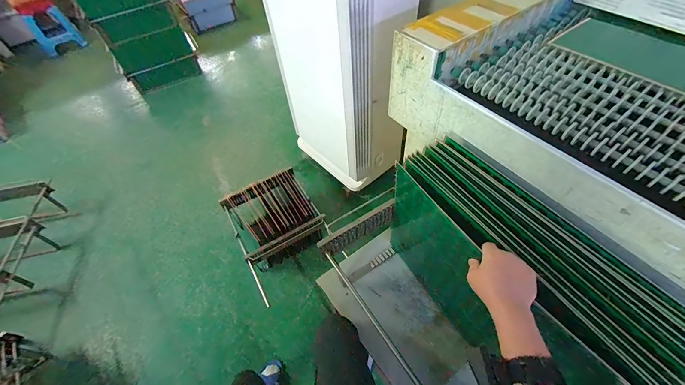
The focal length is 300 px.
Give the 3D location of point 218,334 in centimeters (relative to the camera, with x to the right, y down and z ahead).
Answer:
(-59.3, 67.9, 141.5)

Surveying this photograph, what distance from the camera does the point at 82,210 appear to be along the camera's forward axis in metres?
2.169

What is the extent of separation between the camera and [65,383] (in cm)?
130.4

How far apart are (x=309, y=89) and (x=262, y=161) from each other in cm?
70.7

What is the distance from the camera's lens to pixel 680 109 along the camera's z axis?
643mm

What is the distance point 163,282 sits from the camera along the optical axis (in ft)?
5.285

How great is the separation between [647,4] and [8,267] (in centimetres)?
296.1

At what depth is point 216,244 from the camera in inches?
68.38

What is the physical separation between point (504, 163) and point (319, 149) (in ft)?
4.624

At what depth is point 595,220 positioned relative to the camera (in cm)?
57.3

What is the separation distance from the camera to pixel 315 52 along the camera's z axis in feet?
5.334

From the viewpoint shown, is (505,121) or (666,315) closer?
(666,315)

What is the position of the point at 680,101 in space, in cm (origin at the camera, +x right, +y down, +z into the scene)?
(75.1, -20.3, 65.9)

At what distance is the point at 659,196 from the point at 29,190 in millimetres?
2922

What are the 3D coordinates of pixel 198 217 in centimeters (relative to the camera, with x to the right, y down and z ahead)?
(-90.4, 15.5, 186.7)

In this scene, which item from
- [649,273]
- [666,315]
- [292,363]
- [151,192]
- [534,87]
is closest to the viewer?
[666,315]

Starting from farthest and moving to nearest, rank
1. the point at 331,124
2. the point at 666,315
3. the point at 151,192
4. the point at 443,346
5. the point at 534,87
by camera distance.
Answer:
1. the point at 151,192
2. the point at 331,124
3. the point at 443,346
4. the point at 534,87
5. the point at 666,315

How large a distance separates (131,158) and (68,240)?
0.729 m

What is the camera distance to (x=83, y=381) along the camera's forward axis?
51.89 inches

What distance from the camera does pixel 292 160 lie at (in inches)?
87.33

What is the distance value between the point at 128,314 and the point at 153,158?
1315 mm

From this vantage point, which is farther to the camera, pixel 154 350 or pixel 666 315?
pixel 154 350

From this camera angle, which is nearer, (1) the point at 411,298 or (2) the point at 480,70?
(2) the point at 480,70
